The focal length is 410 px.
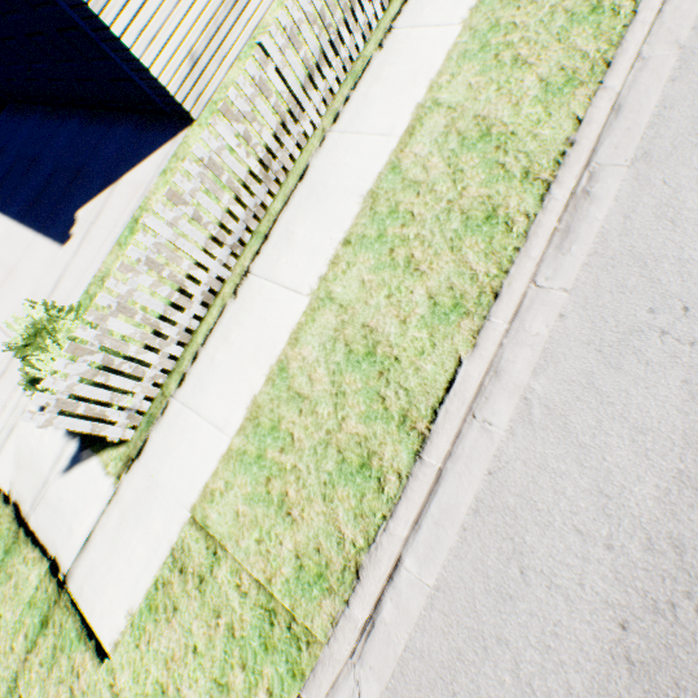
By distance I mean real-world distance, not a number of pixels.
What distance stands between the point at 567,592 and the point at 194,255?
4926mm

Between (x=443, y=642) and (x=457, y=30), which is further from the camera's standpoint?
(x=457, y=30)

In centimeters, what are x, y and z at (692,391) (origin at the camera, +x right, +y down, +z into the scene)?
(249, 31, 291)

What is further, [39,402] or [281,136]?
[281,136]

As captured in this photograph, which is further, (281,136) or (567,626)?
(281,136)

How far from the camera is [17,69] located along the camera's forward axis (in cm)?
980

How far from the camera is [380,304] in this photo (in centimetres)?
424

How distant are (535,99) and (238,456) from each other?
16.0 feet

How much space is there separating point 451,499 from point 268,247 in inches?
145

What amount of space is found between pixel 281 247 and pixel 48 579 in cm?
478

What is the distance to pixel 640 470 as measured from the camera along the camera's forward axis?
2897mm

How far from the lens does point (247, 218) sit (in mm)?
5447

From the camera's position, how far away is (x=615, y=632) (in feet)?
8.77

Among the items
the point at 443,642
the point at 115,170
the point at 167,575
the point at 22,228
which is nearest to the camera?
the point at 443,642

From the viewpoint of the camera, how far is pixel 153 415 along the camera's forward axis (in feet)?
17.0

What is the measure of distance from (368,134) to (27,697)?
7.39 metres

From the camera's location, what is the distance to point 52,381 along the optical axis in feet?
14.3

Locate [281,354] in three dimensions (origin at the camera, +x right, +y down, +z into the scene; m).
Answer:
(-0.73, 0.05, 4.61)

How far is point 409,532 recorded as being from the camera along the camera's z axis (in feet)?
11.4

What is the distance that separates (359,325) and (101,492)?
3749 millimetres

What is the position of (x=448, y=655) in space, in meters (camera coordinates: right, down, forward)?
(0.74, 2.26, 3.06)

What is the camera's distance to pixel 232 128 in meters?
4.89

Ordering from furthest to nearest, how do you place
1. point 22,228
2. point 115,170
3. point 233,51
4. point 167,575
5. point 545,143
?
point 22,228
point 115,170
point 233,51
point 167,575
point 545,143
